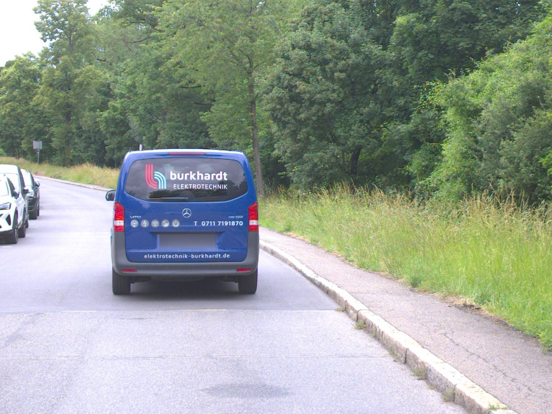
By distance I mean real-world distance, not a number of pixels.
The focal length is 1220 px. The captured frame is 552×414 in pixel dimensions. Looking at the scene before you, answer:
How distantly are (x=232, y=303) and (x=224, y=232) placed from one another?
0.84m

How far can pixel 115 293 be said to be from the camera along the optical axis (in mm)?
15412

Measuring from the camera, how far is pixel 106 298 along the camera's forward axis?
15.0m

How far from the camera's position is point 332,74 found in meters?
40.4

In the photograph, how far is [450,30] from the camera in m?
37.7

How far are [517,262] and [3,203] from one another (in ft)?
47.9

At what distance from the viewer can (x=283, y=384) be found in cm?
935

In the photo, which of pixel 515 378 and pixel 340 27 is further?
pixel 340 27

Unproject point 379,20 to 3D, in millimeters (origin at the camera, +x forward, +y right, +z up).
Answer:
(41980, 3566, 6352)

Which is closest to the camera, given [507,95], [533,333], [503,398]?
[503,398]

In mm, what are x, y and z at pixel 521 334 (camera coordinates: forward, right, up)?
(11980, 2404, -1243)

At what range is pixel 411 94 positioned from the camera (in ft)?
130

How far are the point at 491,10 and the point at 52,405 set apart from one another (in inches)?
1205

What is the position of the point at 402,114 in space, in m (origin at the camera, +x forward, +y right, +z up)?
(42.45, 4.40, 3.19)

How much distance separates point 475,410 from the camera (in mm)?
8142

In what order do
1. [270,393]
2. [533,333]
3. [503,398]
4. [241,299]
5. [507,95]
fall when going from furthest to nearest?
[507,95] > [241,299] > [533,333] > [270,393] > [503,398]

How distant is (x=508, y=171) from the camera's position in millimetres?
22518

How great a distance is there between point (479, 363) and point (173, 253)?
5.62 m

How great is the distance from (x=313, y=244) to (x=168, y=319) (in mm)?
12148

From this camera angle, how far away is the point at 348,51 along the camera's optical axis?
40.5m

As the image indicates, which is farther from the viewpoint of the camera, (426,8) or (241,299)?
(426,8)

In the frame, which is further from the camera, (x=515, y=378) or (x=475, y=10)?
(x=475, y=10)

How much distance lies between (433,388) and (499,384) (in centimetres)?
67
